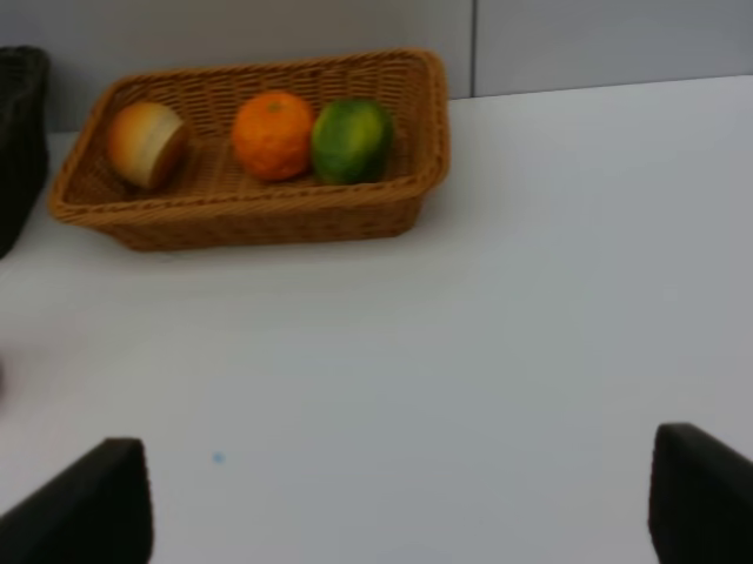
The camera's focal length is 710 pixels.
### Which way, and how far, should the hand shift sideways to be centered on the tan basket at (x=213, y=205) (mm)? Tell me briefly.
Best guess: 119 mm to the left.

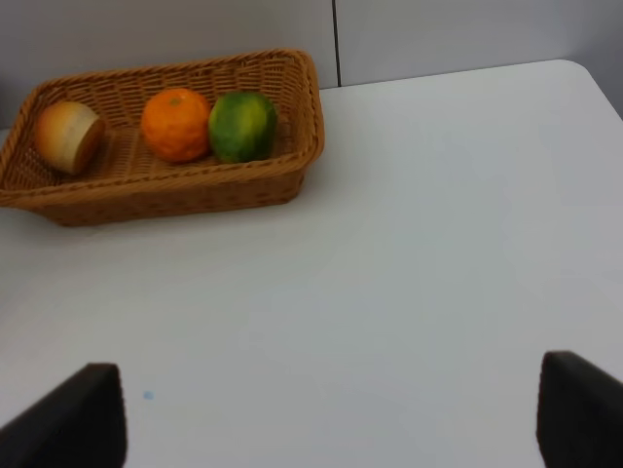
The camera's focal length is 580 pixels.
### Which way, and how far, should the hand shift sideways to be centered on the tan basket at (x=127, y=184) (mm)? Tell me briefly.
Best guess: 160 mm to the left.

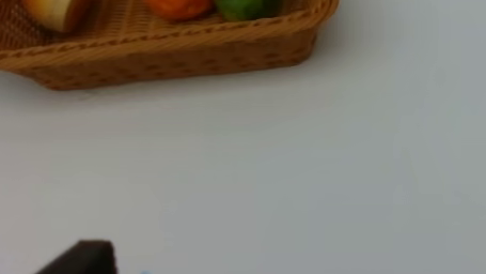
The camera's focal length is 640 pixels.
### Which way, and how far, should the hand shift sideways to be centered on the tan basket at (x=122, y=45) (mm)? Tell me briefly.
Best guess: 159 mm to the left.

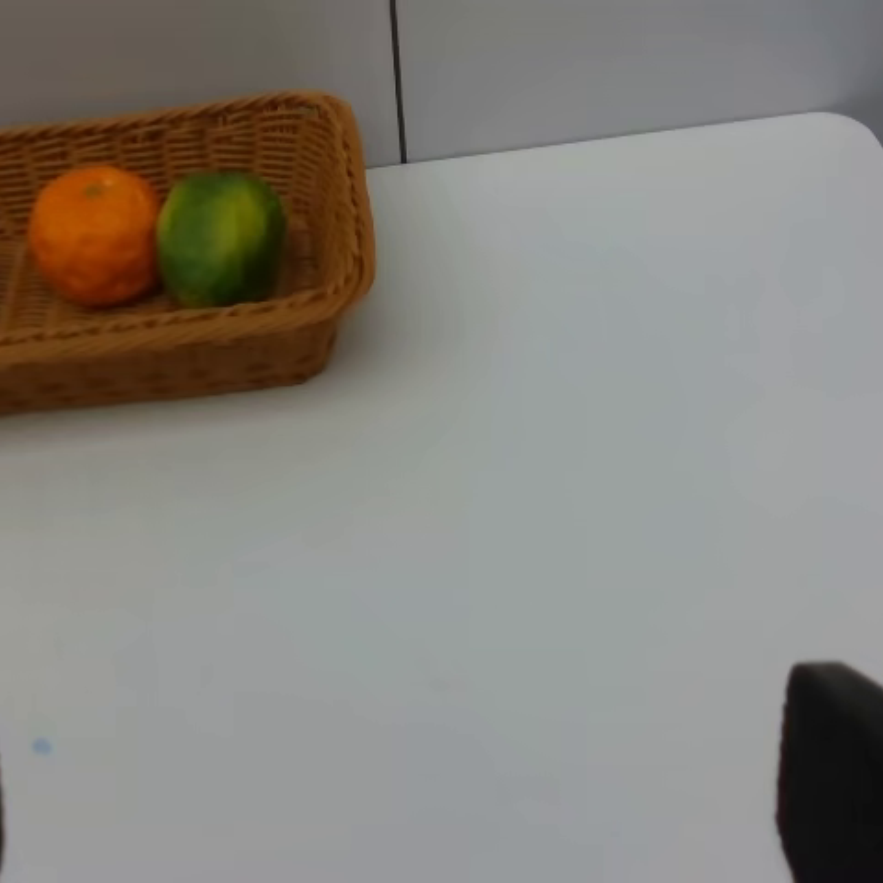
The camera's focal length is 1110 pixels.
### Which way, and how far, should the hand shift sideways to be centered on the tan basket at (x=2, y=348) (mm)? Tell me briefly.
Best guess: 159 mm to the left.

